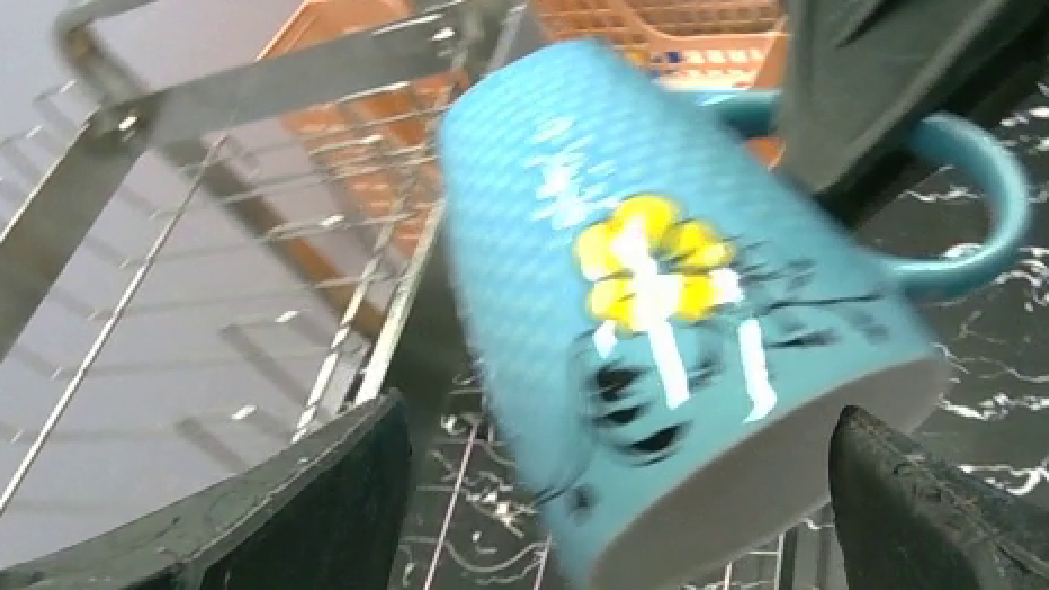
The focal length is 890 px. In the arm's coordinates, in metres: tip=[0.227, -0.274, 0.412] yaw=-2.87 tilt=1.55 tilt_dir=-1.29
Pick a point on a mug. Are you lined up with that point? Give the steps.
Mug: at (674, 323)
Spot straight below the gripper: (614, 429)
Offset right in the picture ≈ 0.014 m
Offset up in the picture ≈ 0.013 m
Picture right, in the arm's axes = (cos(yaw), sin(yaw)) = (cos(-2.87), sin(-2.87)) = (-0.963, -0.268)
Picture up, in the arm's axes = (-sin(yaw), cos(yaw)) = (0.268, -0.963)
Move = offset right * picture right + offset up * picture up = 0.014 * (-0.963, -0.268) + 0.013 * (0.268, -0.963) = (-0.010, -0.016) m
Target = tip + move = (0.227, -0.274) + (-0.010, -0.016) = (0.217, -0.290) m
Length of the move = sqrt((-0.010)^2 + (-0.016)^2) = 0.019 m
Lined up (within 0.02 m)? 0.019 < 0.02, so yes
